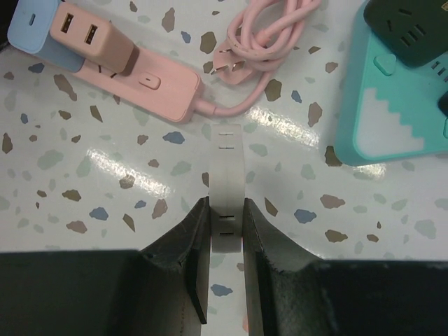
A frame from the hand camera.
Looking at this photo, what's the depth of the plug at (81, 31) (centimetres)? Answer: 17.6 centimetres.
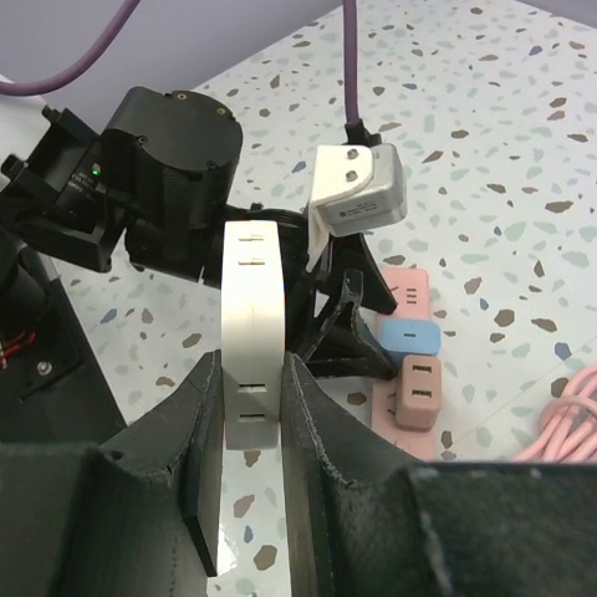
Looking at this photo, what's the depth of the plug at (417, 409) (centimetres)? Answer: 33.2 centimetres.
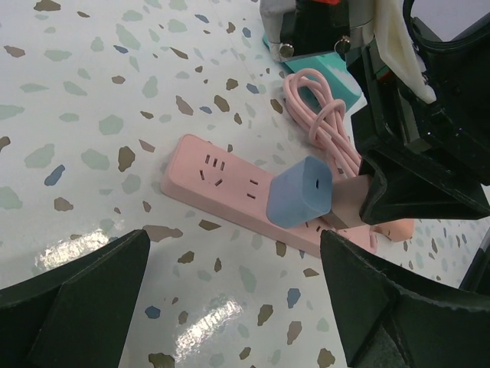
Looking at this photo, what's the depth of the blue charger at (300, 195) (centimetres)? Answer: 20.1 centimetres.
